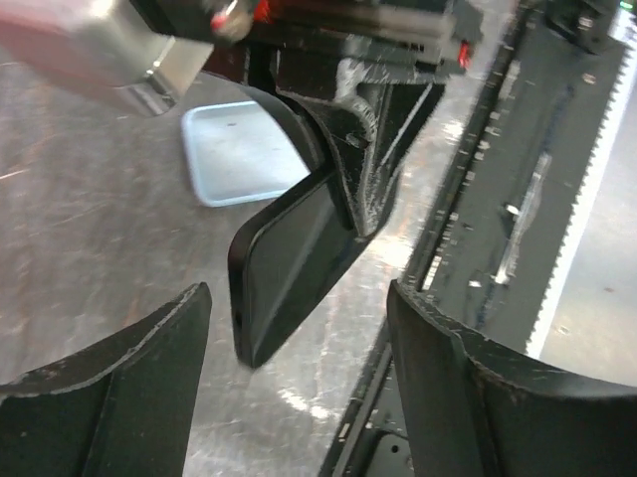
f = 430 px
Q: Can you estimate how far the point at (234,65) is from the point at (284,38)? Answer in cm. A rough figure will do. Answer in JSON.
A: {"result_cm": 2}
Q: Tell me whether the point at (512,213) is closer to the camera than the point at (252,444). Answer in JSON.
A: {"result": false}
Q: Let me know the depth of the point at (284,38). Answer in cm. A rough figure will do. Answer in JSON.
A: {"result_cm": 11}
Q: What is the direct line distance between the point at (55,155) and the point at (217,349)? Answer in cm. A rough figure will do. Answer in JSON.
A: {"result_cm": 18}
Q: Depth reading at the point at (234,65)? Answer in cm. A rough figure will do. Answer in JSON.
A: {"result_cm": 12}
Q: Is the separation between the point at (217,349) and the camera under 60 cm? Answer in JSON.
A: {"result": true}
